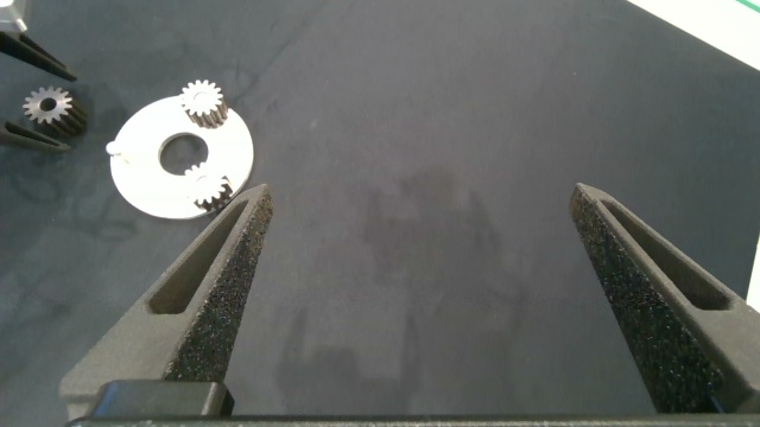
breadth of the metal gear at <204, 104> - 1.6 in
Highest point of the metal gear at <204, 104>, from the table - 1.4 in
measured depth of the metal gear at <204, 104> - 15.1 in
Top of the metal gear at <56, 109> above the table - 1.1 in
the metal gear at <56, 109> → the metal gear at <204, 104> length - 5.5 in
